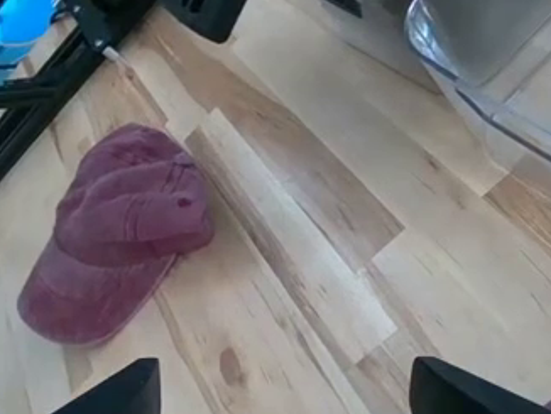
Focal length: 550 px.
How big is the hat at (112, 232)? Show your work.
True size ≈ 20.1 cm
Edge pixels: (24, 319), (189, 157)
Apparent size = √((189 - 24)² + (319 - 157)²) = 231 px
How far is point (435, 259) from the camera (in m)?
0.334
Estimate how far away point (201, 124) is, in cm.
50.7
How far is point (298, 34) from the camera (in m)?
0.473
